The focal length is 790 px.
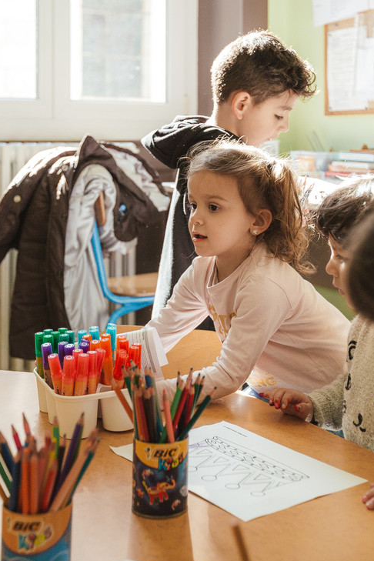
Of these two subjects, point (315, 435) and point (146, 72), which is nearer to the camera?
point (315, 435)

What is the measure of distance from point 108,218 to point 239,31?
43.4 inches

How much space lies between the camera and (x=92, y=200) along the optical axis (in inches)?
105

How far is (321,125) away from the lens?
3.29 m

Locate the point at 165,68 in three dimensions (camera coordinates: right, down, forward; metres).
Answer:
(-0.10, -0.96, 3.55)

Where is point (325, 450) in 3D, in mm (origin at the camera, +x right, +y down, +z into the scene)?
(187, 230, 1069)

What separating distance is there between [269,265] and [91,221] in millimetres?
1260

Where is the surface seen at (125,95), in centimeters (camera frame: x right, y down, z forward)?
(-27, -82, 350)

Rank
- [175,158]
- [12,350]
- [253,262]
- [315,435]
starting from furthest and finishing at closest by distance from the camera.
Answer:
[12,350] > [175,158] > [253,262] > [315,435]

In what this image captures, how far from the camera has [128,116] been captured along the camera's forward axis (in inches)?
135

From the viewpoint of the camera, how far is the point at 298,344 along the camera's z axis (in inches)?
62.3

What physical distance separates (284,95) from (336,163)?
0.74m

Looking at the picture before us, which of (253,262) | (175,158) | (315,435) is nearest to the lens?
(315,435)

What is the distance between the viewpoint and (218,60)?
88.6 inches

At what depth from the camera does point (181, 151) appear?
7.05 ft

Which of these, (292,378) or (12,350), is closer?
(292,378)

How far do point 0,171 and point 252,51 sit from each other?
1209mm

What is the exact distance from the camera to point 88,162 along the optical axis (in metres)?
2.65

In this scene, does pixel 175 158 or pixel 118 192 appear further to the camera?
pixel 118 192

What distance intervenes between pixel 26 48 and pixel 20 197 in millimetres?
885

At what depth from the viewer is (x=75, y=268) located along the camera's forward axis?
8.84ft

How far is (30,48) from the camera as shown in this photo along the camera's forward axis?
10.7 feet

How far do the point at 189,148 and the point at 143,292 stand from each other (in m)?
0.91
